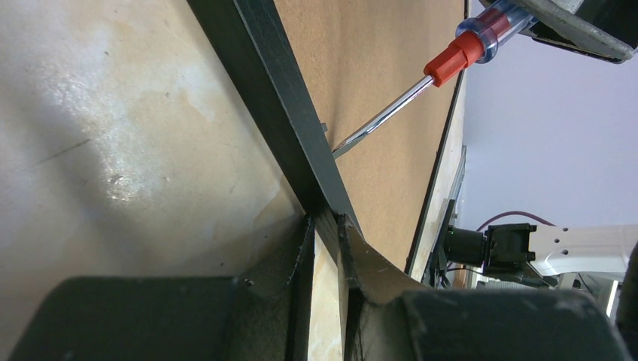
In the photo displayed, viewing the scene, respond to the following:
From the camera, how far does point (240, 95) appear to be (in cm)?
10.5

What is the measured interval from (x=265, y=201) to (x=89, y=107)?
6.7cm

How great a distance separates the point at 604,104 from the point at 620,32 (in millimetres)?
647

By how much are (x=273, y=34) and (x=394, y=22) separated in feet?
0.53

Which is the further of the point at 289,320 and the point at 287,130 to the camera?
the point at 287,130

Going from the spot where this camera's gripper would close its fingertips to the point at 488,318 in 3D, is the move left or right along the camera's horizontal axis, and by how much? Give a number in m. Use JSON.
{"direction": "right", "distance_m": 0.016}

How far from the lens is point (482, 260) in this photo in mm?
538

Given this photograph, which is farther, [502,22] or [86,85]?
[502,22]

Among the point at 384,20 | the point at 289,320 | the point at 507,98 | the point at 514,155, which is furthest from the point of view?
the point at 514,155

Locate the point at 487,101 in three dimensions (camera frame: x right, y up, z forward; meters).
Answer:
(0.365, 0.176, 0.722)

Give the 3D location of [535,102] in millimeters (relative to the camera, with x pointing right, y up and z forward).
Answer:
(445, 164, 679)

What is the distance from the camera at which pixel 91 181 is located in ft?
0.23

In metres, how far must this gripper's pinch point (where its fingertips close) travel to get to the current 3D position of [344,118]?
0.06

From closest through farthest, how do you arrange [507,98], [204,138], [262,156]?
[204,138] → [262,156] → [507,98]

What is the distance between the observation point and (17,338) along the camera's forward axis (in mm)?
62

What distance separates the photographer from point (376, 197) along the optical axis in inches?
9.19

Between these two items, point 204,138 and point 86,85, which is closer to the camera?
point 86,85

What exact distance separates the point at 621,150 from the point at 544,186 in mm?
158

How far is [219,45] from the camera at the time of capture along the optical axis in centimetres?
9.3

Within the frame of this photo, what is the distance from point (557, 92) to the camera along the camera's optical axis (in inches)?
25.68

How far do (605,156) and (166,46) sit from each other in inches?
33.81

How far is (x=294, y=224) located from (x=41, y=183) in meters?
0.10

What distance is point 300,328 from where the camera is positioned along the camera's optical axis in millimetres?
87

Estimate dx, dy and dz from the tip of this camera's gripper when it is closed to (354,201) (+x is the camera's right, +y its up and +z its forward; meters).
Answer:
(0.018, 0.007, 0.045)

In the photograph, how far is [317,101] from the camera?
14.4cm

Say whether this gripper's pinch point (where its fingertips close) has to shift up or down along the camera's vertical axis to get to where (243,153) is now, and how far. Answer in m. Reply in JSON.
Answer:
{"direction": "up", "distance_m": 0.029}

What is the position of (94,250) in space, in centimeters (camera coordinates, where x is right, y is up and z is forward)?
(-5.2, -1.6, 7.2)
